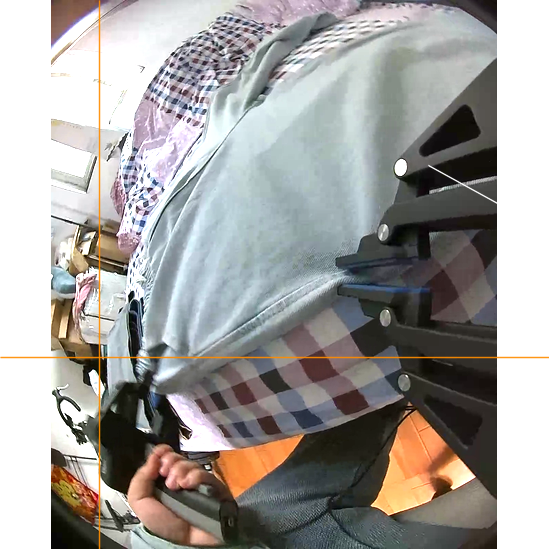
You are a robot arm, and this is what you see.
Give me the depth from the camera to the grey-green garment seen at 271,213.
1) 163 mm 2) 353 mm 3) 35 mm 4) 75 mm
1
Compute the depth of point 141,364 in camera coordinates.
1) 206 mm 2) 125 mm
1
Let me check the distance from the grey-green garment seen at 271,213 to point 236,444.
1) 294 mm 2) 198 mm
1
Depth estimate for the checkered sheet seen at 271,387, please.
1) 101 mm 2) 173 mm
2
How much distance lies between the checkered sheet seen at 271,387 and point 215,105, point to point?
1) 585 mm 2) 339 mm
1
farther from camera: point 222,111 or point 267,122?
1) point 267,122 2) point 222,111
2
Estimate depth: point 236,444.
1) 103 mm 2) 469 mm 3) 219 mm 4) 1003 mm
3
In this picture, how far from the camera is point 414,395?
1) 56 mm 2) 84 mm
1
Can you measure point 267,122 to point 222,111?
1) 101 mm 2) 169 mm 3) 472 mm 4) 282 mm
4
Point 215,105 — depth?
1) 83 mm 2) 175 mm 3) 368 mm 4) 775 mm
3
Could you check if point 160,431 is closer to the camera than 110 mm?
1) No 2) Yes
1
